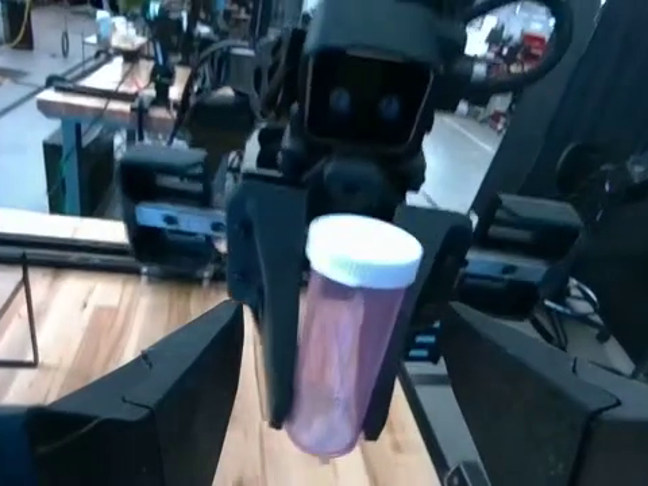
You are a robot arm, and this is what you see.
Question: If I'm looking through this camera, how far away is the point at x=388, y=257?
Answer: around 0.096 m

Question: What's the camera's distance to the point at x=597, y=147?
Answer: around 2.315 m

Question: Guess how far the point at x=481, y=380 is from the lens.
Answer: around 0.087 m

Question: distance from camera to the point at x=465, y=222?
Answer: around 0.173 m

Question: How far is the point at x=597, y=147 to the point at x=425, y=388?
Answer: around 2.194 m

Question: Measure the straight-line distance from the point at x=388, y=257 to the point at x=57, y=389.
Answer: around 0.598 m

Question: Tell me the distance from the viewpoint to the point at x=301, y=431.
Answer: around 0.121 m

